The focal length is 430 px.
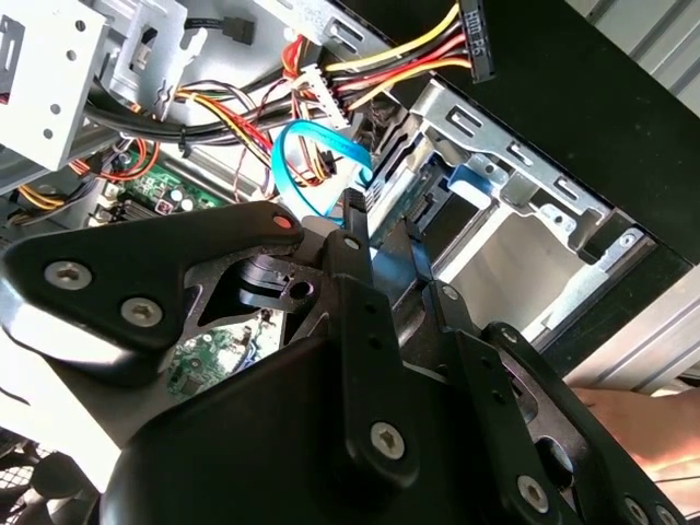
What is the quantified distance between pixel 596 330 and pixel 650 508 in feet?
0.33

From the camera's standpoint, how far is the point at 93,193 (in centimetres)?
32.2

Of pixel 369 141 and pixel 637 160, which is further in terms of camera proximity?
pixel 369 141

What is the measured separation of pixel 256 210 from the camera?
11.1 centimetres

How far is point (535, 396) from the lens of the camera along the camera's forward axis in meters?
0.11

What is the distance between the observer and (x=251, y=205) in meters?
0.11

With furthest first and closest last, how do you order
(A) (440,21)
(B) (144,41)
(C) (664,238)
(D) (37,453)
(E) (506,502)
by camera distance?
(D) (37,453) > (B) (144,41) > (C) (664,238) > (A) (440,21) > (E) (506,502)

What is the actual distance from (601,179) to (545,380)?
0.248 ft

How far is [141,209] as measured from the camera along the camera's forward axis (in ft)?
1.03

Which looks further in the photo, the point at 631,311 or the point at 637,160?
the point at 631,311

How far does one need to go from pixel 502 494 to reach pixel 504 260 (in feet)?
0.70

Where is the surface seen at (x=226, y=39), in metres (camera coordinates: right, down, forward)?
(-0.079, -0.143, 0.279)

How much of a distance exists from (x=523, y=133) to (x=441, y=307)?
6.5 centimetres

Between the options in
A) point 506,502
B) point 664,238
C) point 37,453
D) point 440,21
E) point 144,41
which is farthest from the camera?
point 37,453

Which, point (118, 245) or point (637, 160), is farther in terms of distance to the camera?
point (637, 160)

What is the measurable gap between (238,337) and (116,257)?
1.017 feet

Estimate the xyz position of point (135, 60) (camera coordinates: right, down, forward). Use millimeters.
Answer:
(-117, -109, 234)

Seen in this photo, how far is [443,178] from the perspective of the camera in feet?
0.55

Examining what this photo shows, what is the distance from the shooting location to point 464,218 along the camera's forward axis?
174 mm

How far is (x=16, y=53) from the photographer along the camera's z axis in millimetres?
143

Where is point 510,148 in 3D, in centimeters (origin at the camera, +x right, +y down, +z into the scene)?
(5.5, -3.8, 14.6)

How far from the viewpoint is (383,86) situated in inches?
5.18

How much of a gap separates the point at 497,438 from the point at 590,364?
1.270ft
